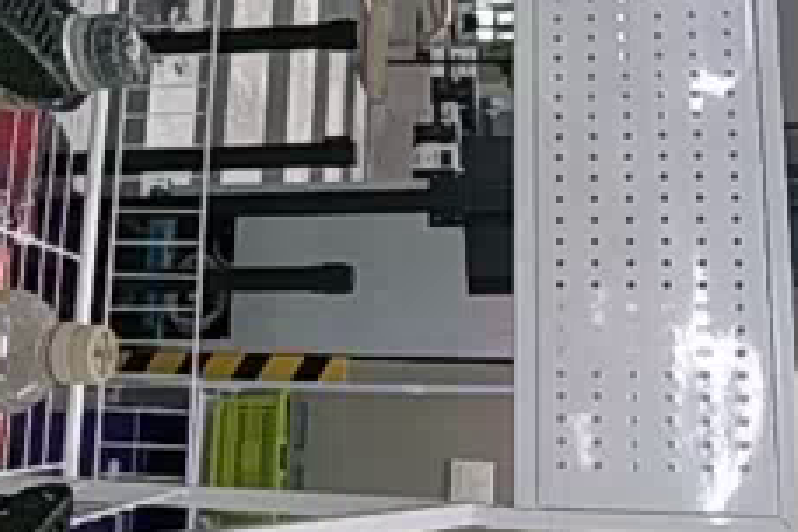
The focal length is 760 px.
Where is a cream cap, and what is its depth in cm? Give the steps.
Location: (85, 355)
Edge pixels: (50, 353), (117, 353)
Apparent size = 117 - 50 = 67 px
Real size: about 3.2 cm
Distance = focal length * real size / apparent size = 760 * 3.2 / 67 = 36.3 cm
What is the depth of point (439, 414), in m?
2.201
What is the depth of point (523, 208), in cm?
56.1
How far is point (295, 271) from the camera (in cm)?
183.5
